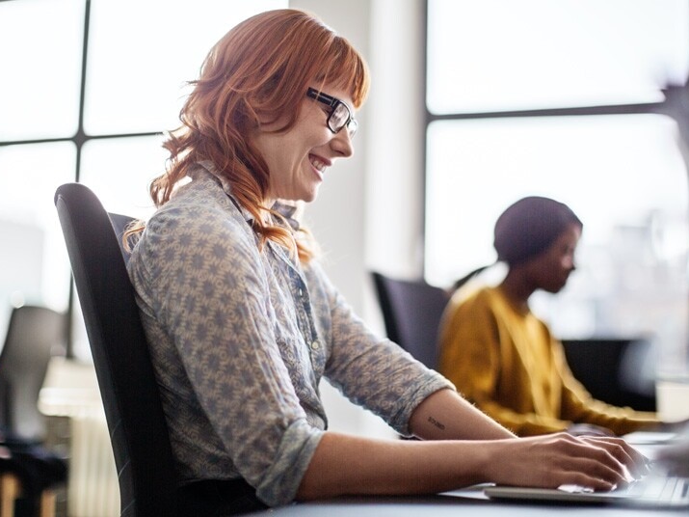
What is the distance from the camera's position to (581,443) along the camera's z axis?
73cm

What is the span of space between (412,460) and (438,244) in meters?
2.55

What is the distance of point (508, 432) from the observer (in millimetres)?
1092

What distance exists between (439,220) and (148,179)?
2223 millimetres

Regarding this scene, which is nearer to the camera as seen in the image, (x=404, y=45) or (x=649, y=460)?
(x=649, y=460)

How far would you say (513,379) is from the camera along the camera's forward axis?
1.94 metres

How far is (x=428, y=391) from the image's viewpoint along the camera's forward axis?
1106 mm

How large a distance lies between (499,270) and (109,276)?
1.59m

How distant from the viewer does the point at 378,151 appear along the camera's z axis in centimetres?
297

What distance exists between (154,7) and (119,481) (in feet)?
11.1

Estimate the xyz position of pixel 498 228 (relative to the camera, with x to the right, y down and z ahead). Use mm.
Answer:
(418, -82, 2103)

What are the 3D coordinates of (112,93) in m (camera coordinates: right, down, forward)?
(-1.14, -0.81, 3.81)

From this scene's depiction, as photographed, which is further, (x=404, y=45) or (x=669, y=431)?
(x=404, y=45)

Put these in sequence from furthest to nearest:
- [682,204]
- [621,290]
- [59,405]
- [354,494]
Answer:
1. [59,405]
2. [354,494]
3. [621,290]
4. [682,204]

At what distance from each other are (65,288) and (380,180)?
1.81m

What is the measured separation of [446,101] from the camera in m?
3.29

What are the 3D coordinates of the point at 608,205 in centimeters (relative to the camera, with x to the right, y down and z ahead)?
(102, -20, 300)

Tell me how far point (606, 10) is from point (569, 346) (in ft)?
4.88

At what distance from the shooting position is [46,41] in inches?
157

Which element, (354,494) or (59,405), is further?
(59,405)

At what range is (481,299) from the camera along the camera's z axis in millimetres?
1911

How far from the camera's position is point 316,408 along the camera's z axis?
101 centimetres

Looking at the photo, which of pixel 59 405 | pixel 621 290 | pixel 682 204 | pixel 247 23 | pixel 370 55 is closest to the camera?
pixel 682 204
